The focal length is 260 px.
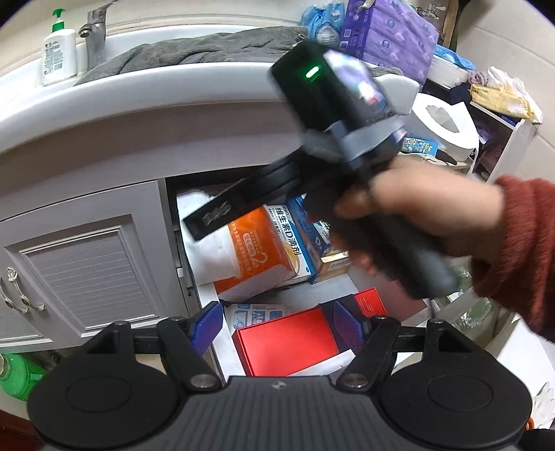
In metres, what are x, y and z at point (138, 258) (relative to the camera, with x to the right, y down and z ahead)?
(-0.207, 0.022, 0.337)

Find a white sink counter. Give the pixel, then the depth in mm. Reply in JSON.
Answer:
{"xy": [138, 103], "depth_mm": 178}

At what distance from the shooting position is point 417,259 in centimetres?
15.6

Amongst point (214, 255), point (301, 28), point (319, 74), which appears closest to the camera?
point (319, 74)

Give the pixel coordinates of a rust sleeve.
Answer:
(520, 243)

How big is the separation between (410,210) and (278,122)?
0.188 m

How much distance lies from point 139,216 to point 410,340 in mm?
311

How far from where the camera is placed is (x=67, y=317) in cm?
35.3

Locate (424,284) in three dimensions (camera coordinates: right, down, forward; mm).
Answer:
(100, 28, 159)

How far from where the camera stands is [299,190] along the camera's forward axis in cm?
15.7

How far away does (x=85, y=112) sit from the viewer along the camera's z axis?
0.514ft

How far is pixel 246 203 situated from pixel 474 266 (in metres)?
0.176

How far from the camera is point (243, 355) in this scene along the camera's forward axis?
0.799 ft

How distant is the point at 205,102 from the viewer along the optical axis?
0.208 meters

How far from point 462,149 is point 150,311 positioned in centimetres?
76.0

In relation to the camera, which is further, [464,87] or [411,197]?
[464,87]

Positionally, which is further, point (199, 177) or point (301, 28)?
point (301, 28)

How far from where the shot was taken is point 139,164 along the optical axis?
0.235m

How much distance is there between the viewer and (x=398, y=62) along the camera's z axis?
0.472 meters
